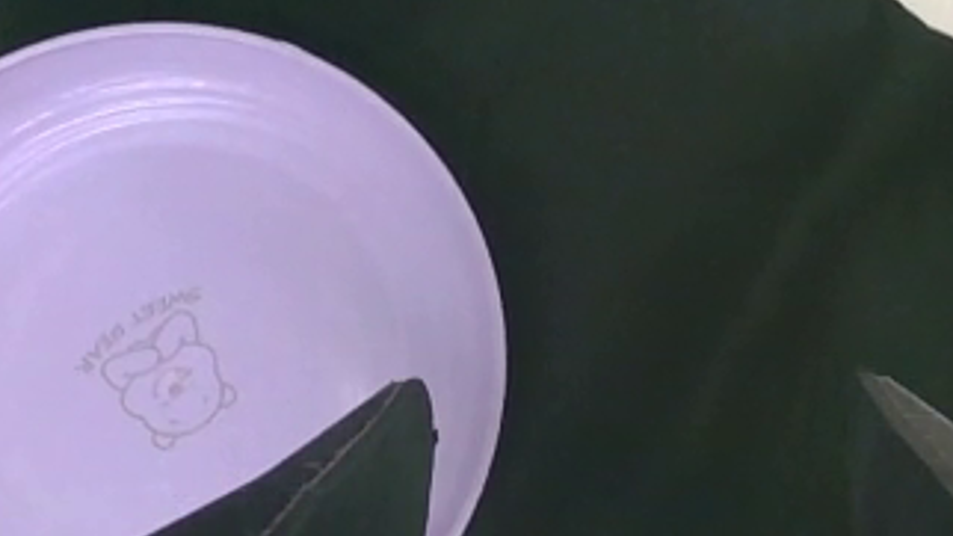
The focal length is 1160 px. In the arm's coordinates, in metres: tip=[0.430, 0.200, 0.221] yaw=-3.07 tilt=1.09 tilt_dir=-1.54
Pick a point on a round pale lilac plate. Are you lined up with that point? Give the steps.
Round pale lilac plate: at (140, 256)
Going straight down, the gripper lands at: (597, 468)
Gap right in the picture: about -0.136 m
Gap up in the picture: about 0.062 m
Picture right, in the arm's axes = (cos(yaw), sin(yaw)) = (cos(-3.07), sin(-3.07)) = (-0.997, -0.072)
Picture up, in the arm's axes = (-sin(yaw), cos(yaw)) = (0.072, -0.997)
Move = gap right * picture right + gap up * picture up = -0.136 * (-0.997, -0.072) + 0.062 * (0.072, -0.997) = (0.140, -0.052) m
Target = tip + move = (0.430, 0.200) + (0.140, -0.052) = (0.570, 0.148) m
Distance to move = sqrt(0.140^2 + (-0.052)^2) = 0.149 m
Lined up (within 0.02 m)? 0.149 >= 0.02, so no
